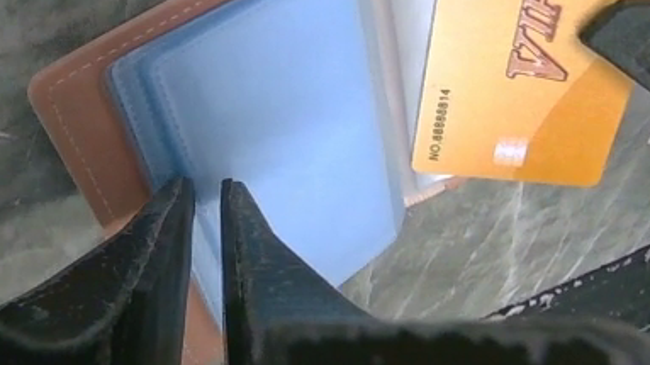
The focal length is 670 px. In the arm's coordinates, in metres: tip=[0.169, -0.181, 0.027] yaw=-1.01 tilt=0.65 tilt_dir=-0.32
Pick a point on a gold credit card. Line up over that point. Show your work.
Gold credit card: pixel (518, 102)
Going straight down, the gripper lands at: (192, 149)
Gap right in the image ≈ 0.087 m
Gap up in the image ≈ 0.002 m
Image right, in the arm's axes = (cos(yaw), sin(yaw)) = (cos(-1.01), sin(-1.01)) = (0.532, -0.847)
Image up, in the arm's axes = (-sin(yaw), cos(yaw)) = (0.847, 0.532)
Move = gap right × image right + gap up × image up = 0.087 × (0.532, -0.847) + 0.002 × (0.847, 0.532) = (0.048, -0.073) m
Target = tip + move = (0.169, -0.181) + (0.048, -0.073) = (0.217, -0.254) m
Distance to move = √(0.048² + (-0.073)²) = 0.087 m
Lined up already (within 0.02 m)? 0.087 ≥ 0.02, so no
